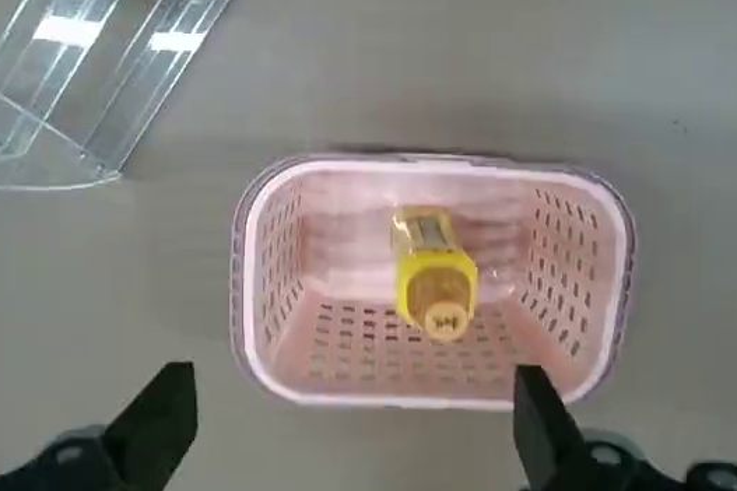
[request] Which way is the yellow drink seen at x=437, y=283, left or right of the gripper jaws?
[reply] Right.
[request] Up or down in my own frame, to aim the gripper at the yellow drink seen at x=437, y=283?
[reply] Down.
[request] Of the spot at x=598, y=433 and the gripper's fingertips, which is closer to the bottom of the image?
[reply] The spot at x=598, y=433.
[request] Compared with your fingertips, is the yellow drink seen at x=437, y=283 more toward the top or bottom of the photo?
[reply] Top.
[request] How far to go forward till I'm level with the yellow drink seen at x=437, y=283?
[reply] 23.0 centimeters.
